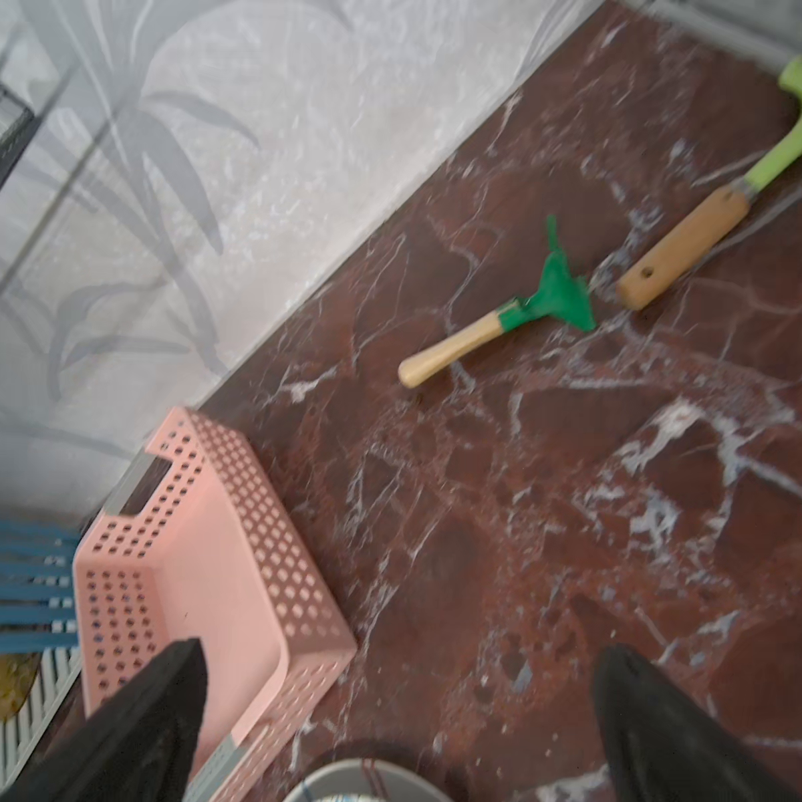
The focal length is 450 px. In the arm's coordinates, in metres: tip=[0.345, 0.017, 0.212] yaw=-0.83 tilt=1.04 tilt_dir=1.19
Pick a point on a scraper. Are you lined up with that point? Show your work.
Scraper: at (680, 242)
Going straight down, the gripper lands at: (632, 640)
Error right in the image ≈ 0.071 m
Error up in the image ≈ 0.205 m
Image right, in the arm's axes = (cos(yaw), sin(yaw)) = (cos(-0.83), sin(-0.83)) = (0.675, -0.738)
Image up, in the arm's axes = (-sin(yaw), cos(yaw)) = (0.738, 0.675)
Move = error right × image right + error up × image up = 0.071 × (0.675, -0.738) + 0.205 × (0.738, 0.675) = (0.199, 0.086) m
Goal = tip + move = (0.345, 0.017) + (0.199, 0.086) = (0.544, 0.103) m
Distance to move = √(0.199² + 0.086²) = 0.217 m
Lined up (within 0.02 m)? 0.217 ≥ 0.02, so no
